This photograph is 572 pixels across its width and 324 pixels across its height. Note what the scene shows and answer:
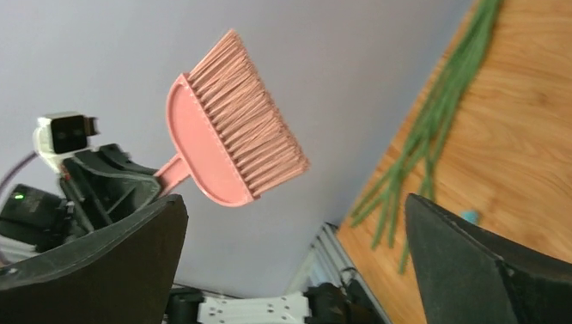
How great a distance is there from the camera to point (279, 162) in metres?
0.270

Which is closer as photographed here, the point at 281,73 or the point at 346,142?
the point at 281,73

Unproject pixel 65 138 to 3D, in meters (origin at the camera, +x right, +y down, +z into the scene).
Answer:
(-0.244, -0.026, 0.413)

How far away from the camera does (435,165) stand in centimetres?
72.0

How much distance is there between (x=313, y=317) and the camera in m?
0.643

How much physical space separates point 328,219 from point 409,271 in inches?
12.89

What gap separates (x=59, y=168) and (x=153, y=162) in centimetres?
41.5

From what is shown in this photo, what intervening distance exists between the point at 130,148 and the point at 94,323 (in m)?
0.772

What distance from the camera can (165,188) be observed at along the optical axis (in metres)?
0.356

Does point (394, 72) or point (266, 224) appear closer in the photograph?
point (394, 72)

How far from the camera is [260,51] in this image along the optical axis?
78.2 centimetres

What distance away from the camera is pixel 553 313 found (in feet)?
0.196

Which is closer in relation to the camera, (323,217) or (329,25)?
(329,25)

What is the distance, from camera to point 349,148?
3.007 ft

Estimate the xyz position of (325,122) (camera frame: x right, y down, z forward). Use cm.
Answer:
(9.6, -9.4, 87.7)

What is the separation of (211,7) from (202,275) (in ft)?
2.129

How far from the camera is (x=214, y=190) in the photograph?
1.024 ft

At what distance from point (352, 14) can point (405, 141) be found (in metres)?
0.304

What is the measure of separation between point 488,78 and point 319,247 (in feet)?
1.855

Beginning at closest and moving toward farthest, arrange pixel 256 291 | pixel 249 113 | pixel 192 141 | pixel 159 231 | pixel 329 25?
pixel 159 231 < pixel 249 113 < pixel 192 141 < pixel 329 25 < pixel 256 291

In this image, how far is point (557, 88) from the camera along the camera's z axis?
1.811ft

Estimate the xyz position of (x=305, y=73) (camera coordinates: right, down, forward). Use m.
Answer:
(0.044, -0.198, 0.820)

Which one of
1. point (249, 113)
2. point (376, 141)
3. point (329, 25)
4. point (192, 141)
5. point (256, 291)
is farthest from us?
point (256, 291)
